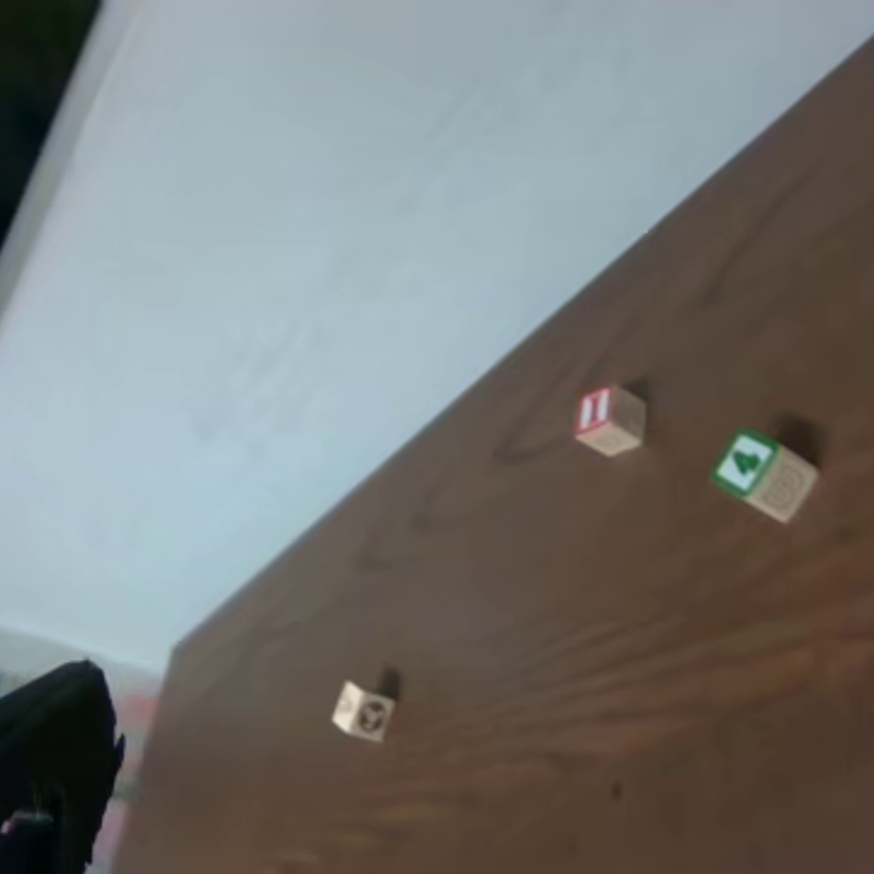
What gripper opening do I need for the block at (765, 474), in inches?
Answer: roughly 1.1 inches
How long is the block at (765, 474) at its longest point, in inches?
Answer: roughly 1.6 inches
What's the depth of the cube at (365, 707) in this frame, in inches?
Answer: roughly 21.9 inches
